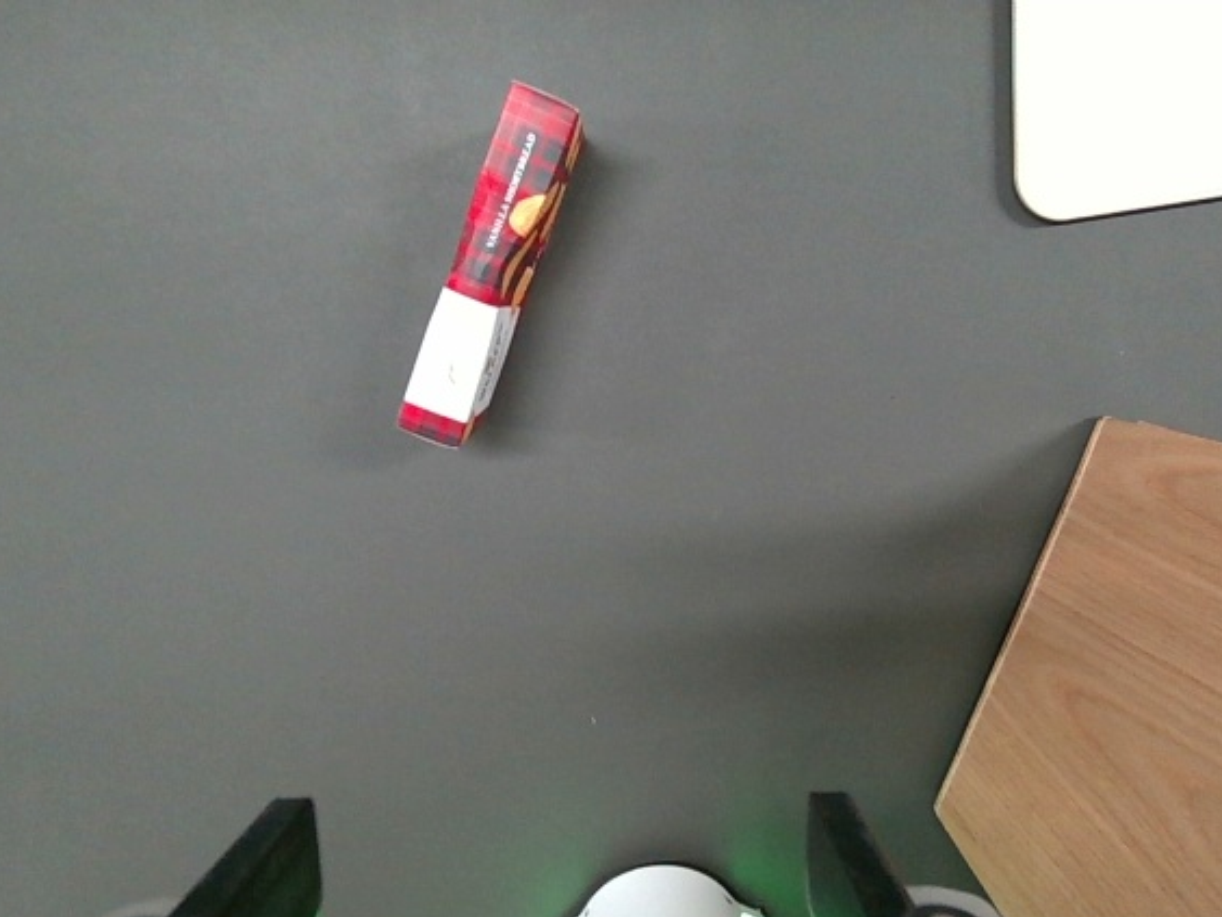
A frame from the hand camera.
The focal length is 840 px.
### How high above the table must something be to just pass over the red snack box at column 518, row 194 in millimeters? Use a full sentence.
The top of the red snack box at column 518, row 194 is 103 mm above the table.

